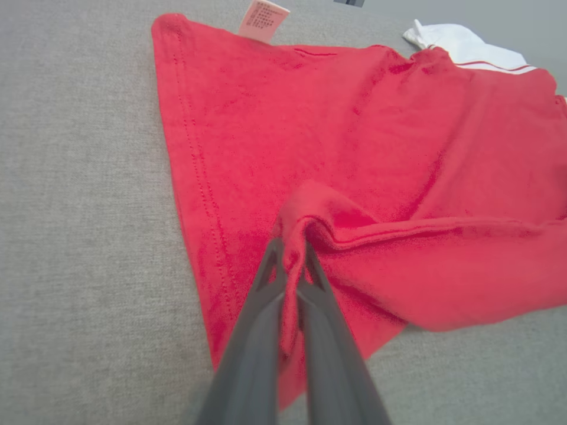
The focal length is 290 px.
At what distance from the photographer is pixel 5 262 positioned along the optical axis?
0.415ft

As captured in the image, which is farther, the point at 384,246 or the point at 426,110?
the point at 426,110

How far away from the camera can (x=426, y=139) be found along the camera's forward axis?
21.6 centimetres

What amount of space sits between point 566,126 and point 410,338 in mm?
297

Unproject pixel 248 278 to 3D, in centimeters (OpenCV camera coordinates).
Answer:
(-1.7, 3.2, 14.1)

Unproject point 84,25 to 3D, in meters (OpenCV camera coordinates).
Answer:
(-0.147, -0.139, 0.217)

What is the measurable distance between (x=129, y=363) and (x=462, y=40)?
415mm

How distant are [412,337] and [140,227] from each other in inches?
6.13

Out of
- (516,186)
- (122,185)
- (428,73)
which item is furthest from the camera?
(428,73)

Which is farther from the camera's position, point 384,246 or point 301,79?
point 301,79

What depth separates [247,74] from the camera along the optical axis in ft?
0.675

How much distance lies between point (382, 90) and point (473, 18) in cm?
66.0

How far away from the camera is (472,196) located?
0.203 metres

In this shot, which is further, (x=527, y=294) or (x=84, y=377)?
(x=527, y=294)

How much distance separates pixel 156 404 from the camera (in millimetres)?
115

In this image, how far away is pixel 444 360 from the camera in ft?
0.492

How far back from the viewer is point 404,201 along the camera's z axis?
0.185 m

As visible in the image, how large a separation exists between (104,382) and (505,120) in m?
0.344

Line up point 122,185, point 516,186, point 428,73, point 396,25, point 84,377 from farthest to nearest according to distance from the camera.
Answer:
1. point 396,25
2. point 428,73
3. point 516,186
4. point 122,185
5. point 84,377

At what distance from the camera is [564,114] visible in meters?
0.288

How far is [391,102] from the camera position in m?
0.228

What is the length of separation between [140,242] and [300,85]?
0.155 metres

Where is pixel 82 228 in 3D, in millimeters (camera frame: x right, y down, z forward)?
(-96, 8, 140)
